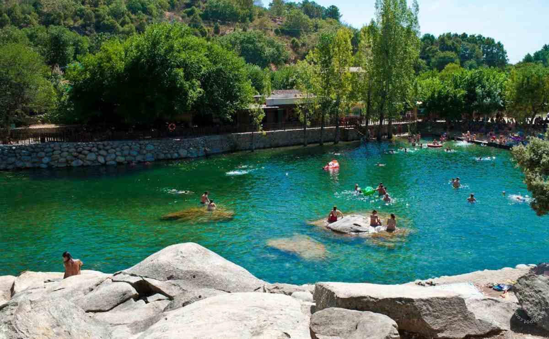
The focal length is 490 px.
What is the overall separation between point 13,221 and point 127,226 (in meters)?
7.83

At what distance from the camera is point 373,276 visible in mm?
22203

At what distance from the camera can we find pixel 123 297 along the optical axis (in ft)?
49.0

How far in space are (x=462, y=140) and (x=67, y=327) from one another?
63155mm

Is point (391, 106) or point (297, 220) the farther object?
point (391, 106)

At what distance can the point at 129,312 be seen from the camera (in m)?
13.9

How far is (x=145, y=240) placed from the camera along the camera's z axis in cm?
2759

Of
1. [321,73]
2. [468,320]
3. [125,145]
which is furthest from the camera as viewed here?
[321,73]

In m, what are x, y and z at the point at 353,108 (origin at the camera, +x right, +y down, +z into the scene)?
(11.97, -9.26, 74.06)

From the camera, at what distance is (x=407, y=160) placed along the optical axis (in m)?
51.7

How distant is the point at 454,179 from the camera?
40.5 m

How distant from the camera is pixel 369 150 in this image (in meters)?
58.7

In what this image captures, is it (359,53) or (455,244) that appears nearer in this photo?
(455,244)

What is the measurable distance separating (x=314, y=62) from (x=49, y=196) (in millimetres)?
41101

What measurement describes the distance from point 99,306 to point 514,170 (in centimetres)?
4165

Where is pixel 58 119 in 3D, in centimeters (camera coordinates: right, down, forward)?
(-2515, -583, 5681)

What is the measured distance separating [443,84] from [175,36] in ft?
133

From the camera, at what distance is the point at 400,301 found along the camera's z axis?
1052 cm

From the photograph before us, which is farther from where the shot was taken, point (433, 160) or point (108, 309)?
point (433, 160)

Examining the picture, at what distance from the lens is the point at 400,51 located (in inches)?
2522

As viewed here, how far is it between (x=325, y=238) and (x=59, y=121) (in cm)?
4167

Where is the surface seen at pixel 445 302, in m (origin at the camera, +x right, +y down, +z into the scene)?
(3.78, 2.94, 10.80)

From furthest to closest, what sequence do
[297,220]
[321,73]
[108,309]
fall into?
[321,73] > [297,220] > [108,309]
